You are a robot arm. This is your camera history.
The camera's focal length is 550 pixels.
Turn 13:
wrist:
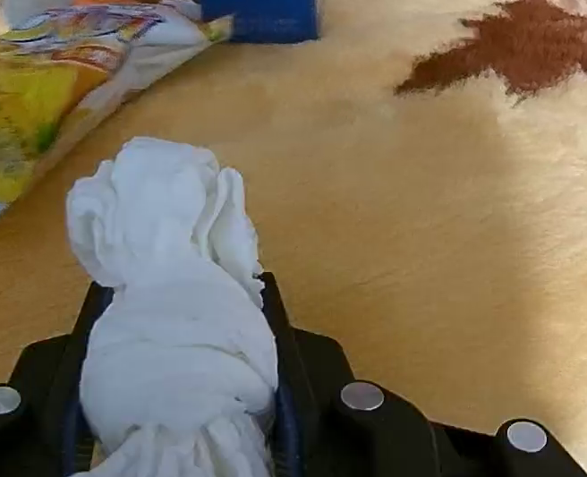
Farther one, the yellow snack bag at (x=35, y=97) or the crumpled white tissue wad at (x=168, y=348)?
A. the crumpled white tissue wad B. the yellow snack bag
B
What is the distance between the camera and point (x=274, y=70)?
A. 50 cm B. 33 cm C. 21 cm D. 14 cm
C
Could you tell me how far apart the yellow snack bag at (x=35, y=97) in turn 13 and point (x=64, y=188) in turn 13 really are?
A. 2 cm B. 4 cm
B
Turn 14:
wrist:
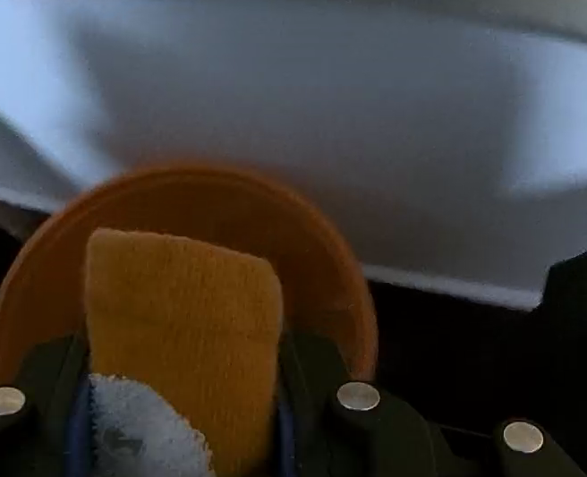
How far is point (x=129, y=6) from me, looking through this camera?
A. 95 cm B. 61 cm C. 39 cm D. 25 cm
D
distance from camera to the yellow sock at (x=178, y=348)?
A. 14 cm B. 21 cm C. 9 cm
C
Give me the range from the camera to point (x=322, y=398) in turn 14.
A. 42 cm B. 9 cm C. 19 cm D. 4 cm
B
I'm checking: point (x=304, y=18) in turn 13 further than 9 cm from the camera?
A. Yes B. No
A
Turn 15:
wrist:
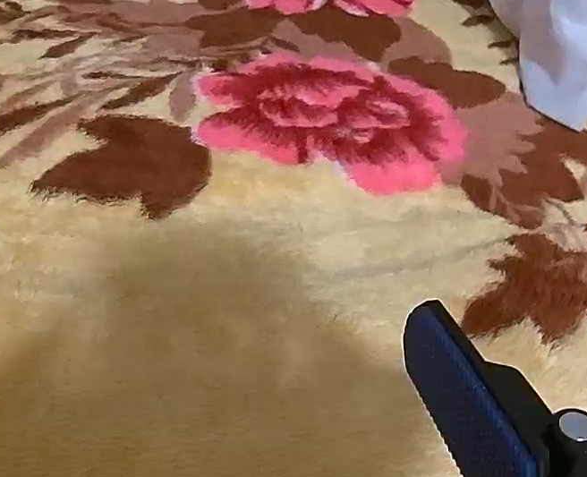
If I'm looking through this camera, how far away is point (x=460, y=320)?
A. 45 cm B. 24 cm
B
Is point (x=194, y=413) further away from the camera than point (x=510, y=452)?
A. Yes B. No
A
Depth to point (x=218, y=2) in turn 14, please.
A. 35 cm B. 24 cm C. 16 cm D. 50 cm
B
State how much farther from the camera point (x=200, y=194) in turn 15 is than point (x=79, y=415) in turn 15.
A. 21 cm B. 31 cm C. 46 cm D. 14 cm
D
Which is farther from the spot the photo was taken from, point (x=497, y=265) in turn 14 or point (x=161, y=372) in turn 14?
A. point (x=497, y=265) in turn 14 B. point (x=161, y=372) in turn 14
A
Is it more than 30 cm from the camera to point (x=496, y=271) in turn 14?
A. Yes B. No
A
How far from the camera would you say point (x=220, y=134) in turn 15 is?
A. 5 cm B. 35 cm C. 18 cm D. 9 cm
B
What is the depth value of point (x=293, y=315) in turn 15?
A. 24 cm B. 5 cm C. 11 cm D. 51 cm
A
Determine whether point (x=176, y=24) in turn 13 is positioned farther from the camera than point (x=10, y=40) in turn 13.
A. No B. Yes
B
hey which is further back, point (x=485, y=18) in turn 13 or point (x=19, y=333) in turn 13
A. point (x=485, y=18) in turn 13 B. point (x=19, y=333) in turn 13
A
